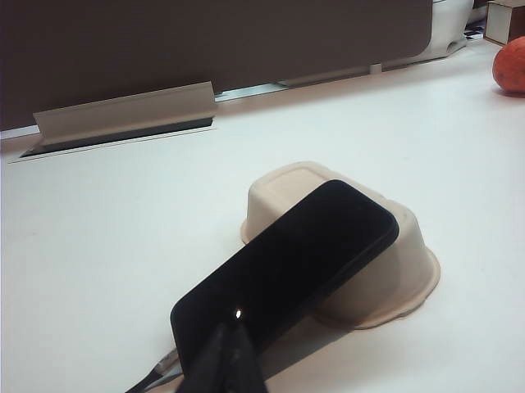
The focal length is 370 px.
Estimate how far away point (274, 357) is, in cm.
25.3
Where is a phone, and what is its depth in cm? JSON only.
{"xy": [323, 241], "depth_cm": 24.8}
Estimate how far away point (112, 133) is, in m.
0.73
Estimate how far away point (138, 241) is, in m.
0.40
